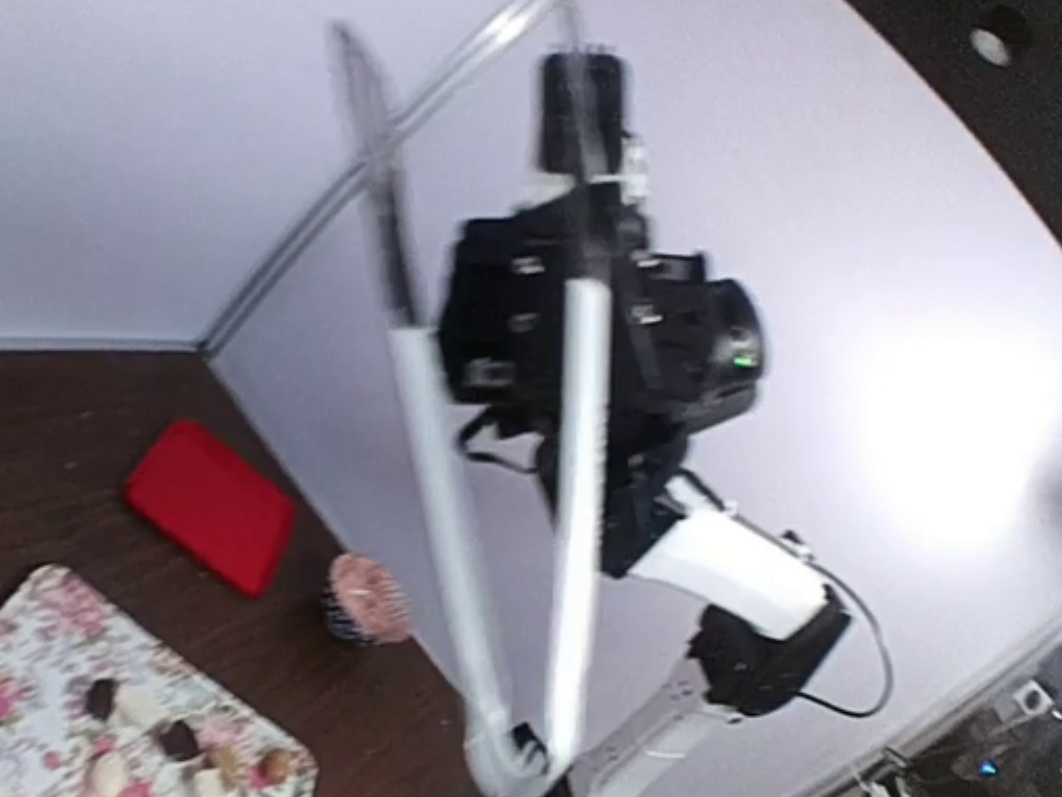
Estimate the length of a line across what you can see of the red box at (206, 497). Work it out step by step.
Real size ≈ 19.0 cm
Edges: (148, 452), (281, 556)
Apparent size = sqrt((281 - 148)^2 + (556 - 452)^2) = 169 px
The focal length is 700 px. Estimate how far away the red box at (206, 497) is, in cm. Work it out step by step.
Distance from the camera = focal length * real size / apparent size = 700 * 19.0 / 169 = 78.7 cm
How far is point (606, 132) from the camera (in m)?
0.24
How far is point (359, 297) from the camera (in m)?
0.92
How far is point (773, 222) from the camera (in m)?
0.72
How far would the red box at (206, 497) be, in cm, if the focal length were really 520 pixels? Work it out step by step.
Distance from the camera = focal length * real size / apparent size = 520 * 19.0 / 169 = 58.5 cm
